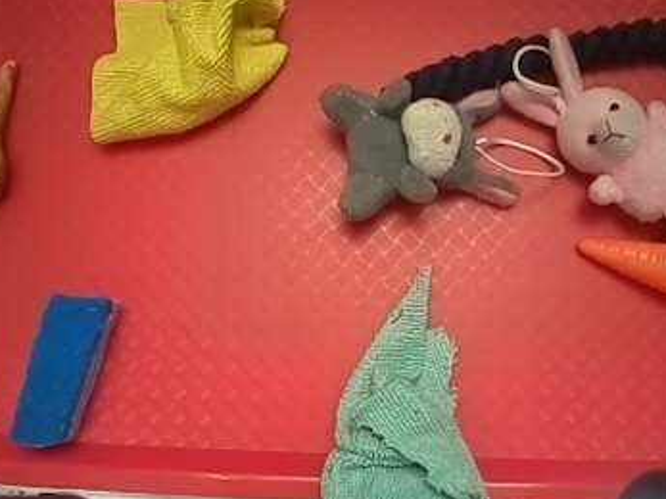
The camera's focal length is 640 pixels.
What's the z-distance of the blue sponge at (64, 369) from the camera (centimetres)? About 26.7cm.
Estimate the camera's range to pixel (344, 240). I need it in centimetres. About 28.6cm.
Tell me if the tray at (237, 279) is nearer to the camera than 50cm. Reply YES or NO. YES.
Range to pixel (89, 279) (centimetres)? About 28.8cm.
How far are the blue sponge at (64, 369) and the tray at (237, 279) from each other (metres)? About 0.084m.
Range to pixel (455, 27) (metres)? About 0.301m.
